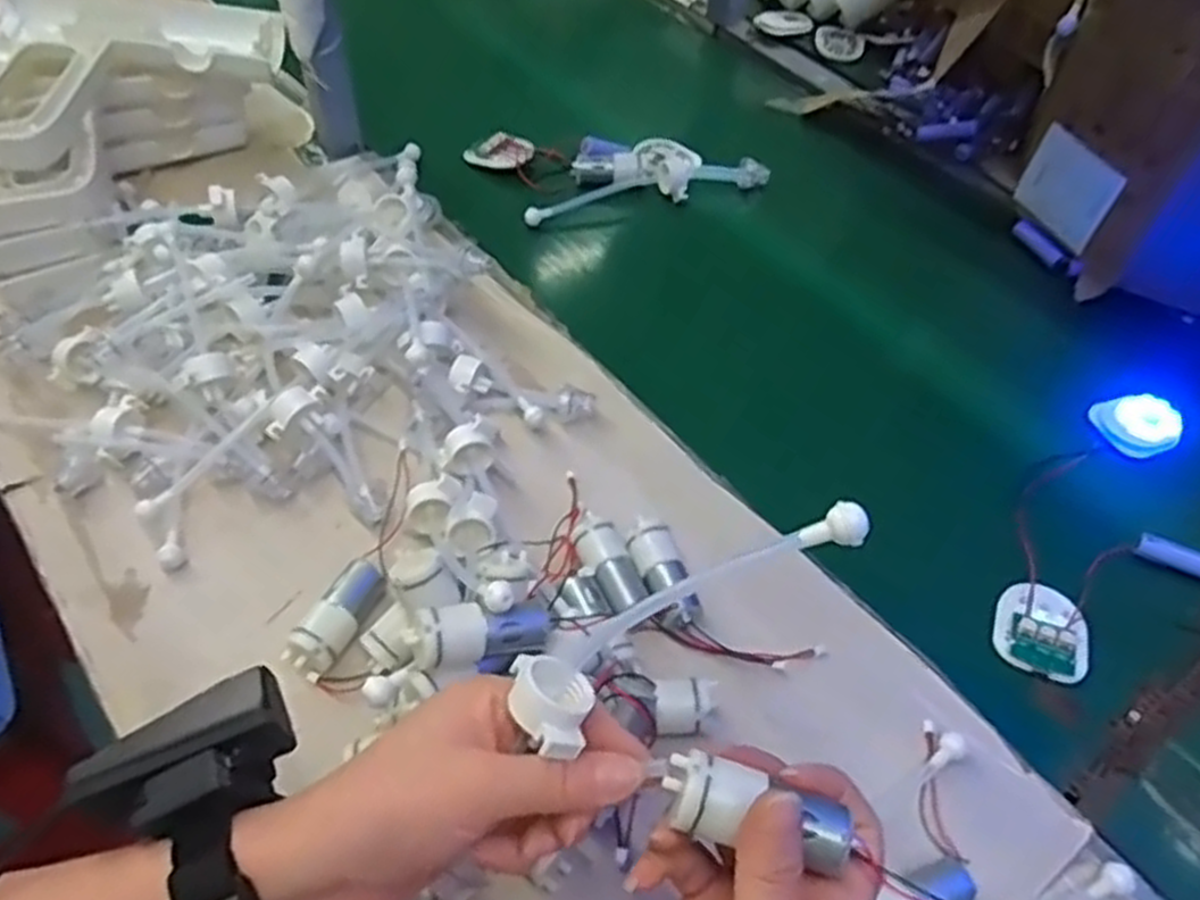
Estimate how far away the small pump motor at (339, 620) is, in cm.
46.8
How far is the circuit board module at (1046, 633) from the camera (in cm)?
49.9
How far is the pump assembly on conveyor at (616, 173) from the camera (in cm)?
75.9
